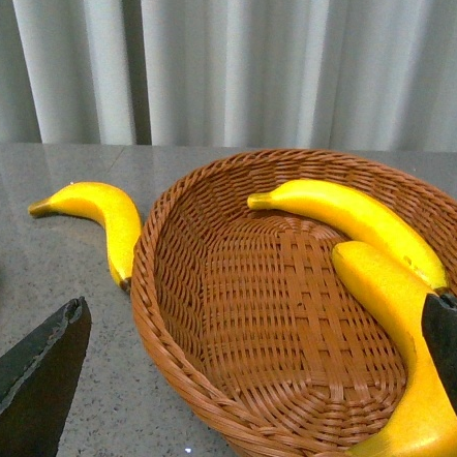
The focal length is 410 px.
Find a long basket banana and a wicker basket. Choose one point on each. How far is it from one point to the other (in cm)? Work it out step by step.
Long basket banana: at (335, 204), depth ≈ 38.4 cm
Wicker basket: at (249, 325), depth ≈ 29.6 cm
Gap across the image ≈ 12.6 cm
Depth gap = 38.4 − 29.6 = 8.8 cm
Total distance = √(gap across the image² + depth gap²) = √(12.6² + 8.8²) = 15.4 cm
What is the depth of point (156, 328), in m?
0.217
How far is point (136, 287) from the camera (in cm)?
24.9
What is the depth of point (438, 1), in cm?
54.3
